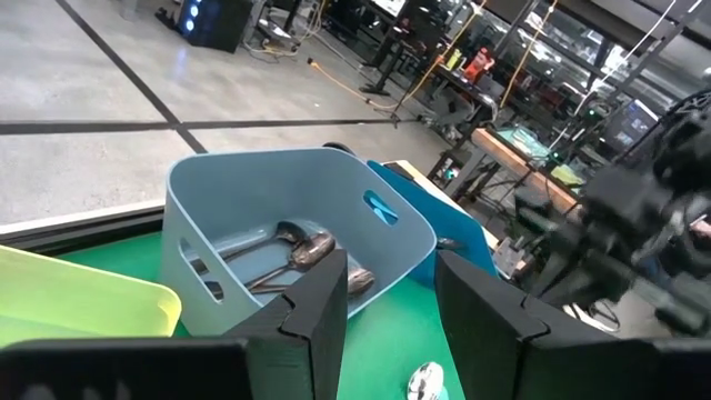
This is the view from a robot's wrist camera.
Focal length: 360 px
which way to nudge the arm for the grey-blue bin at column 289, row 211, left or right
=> left
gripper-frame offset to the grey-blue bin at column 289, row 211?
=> Left 10.3cm, down 11.7cm and forward 34.5cm.
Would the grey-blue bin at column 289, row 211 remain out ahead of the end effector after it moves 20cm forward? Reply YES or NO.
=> YES.
